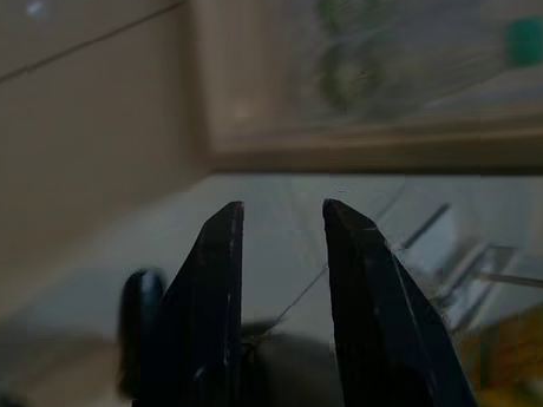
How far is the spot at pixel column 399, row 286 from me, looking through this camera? around 3.0 in
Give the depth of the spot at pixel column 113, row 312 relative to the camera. around 29.2 in
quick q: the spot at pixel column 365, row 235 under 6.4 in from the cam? yes
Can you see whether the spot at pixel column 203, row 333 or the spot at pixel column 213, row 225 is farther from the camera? the spot at pixel column 213, row 225
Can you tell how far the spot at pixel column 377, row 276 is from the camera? around 3.1 in
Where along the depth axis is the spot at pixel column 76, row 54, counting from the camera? around 26.7 in
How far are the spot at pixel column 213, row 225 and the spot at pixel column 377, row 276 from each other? around 1.3 in
